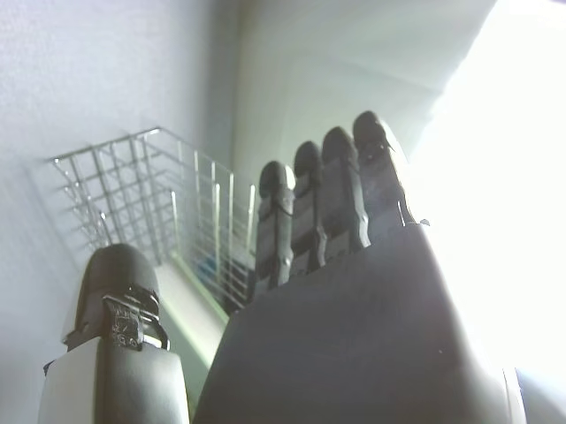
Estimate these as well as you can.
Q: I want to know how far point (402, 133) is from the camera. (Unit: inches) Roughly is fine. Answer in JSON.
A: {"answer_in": 14}
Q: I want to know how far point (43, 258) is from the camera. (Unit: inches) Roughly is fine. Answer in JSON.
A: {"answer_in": 12}
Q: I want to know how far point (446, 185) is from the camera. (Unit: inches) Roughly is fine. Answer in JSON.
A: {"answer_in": 15}
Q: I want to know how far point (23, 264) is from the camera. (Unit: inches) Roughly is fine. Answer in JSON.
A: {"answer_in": 11}
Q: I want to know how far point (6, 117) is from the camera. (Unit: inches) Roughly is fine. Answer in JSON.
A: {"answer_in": 9}
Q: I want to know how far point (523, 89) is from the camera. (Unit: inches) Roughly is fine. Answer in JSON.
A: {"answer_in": 12}
